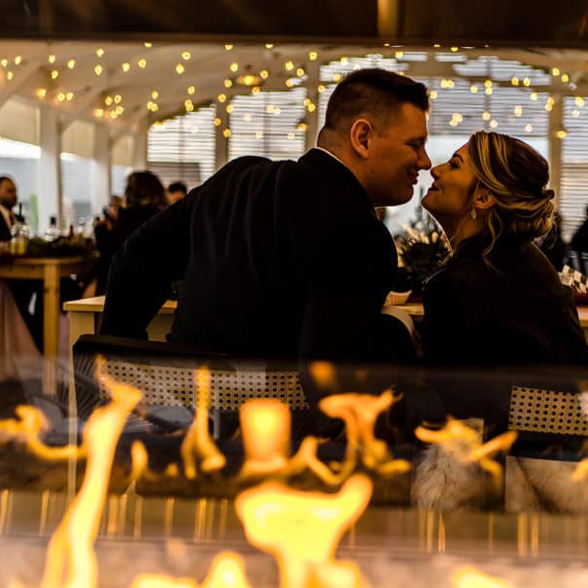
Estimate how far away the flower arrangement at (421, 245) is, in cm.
322.7
